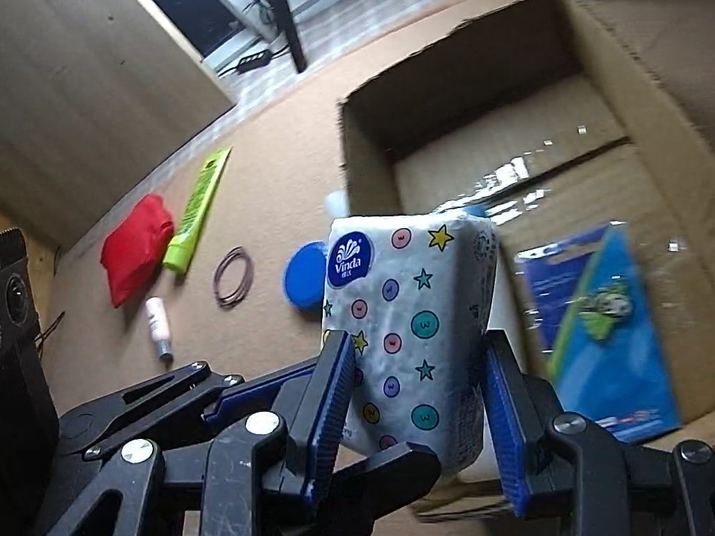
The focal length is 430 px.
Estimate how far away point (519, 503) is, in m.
0.066
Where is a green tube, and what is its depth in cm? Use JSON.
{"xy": [178, 253], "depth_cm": 39.5}
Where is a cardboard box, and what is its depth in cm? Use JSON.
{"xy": [530, 115], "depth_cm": 27.8}
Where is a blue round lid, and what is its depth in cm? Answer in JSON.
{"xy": [306, 269], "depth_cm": 30.7}
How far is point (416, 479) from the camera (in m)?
0.098
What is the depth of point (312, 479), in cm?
6.9
